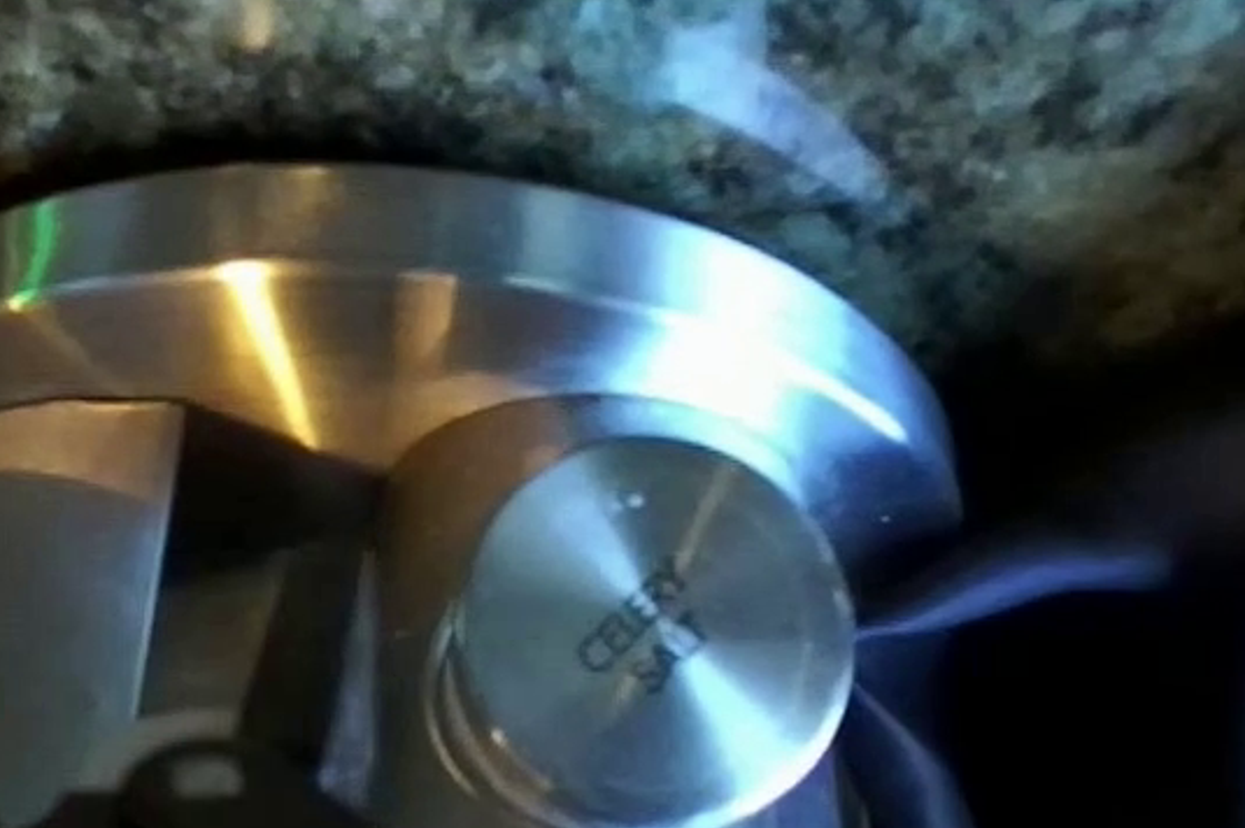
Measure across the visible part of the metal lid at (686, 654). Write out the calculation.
Actual size ≈ 4.4 cm
Opposite edges: (466, 586), (844, 704)
Size in pixels = √((844 − 466)² + (704 − 586)²) = 396 px
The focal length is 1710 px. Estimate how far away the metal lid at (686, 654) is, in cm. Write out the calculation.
Distance = focal length × actual size ÷ size in pixels = 1710 × 4.4 ÷ 396 = 19.0 cm
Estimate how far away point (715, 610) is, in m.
0.192
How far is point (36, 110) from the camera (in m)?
0.225
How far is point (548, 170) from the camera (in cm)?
23.5
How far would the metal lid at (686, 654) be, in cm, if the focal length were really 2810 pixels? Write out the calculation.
Distance = focal length × actual size ÷ size in pixels = 2810 × 4.4 ÷ 396 = 31.2 cm
